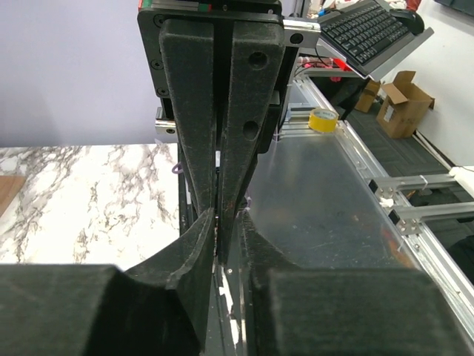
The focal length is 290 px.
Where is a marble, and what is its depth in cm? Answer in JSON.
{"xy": [92, 204], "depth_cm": 68.5}
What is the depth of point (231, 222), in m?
0.16
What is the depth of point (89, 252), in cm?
59.5
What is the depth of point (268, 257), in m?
0.09
